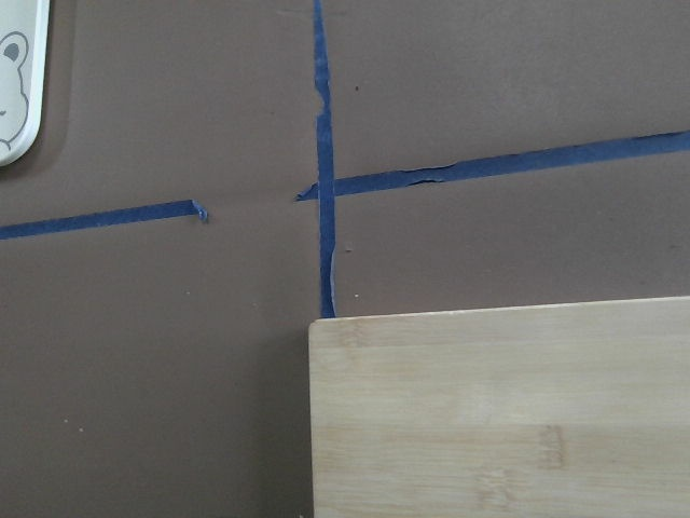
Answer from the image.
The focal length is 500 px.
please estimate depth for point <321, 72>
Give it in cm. 30.3 cm
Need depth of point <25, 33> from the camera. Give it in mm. 381 mm
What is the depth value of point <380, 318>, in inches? 10.1 in
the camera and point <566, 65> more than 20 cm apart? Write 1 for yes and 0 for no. 1
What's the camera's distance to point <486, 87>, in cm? 27.1 cm
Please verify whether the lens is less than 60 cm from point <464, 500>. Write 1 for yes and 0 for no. 1
